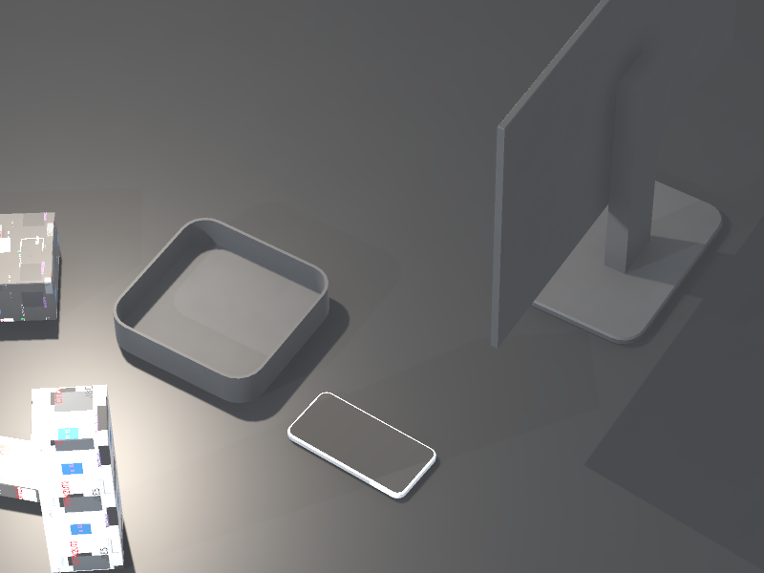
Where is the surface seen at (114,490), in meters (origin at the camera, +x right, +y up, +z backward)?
(-0.253, -0.193, -2.826)

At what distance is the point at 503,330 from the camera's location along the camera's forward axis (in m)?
2.960

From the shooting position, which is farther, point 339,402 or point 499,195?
point 339,402

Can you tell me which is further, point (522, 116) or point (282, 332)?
point (282, 332)

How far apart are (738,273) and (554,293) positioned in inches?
7.87

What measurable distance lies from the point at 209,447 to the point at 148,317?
18.4cm

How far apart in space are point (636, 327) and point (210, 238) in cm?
46.4

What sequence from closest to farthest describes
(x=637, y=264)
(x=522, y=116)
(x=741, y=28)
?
(x=522, y=116) < (x=637, y=264) < (x=741, y=28)

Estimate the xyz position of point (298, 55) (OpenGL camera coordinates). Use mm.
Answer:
(-94, 261, -3383)

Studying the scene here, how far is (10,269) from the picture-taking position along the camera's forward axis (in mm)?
3095

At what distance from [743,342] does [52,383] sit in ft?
2.347

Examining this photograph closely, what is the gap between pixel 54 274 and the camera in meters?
3.124

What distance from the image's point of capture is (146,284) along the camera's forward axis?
10.281ft

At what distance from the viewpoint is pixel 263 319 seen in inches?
122.93

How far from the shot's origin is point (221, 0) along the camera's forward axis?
3.444m

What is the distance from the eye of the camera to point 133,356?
121.84 inches

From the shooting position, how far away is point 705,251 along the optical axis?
318.1 cm

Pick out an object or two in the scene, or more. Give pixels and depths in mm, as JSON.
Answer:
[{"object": "box", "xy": [77, 477], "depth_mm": 2804}, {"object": "tray", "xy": [222, 309], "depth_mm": 3132}]
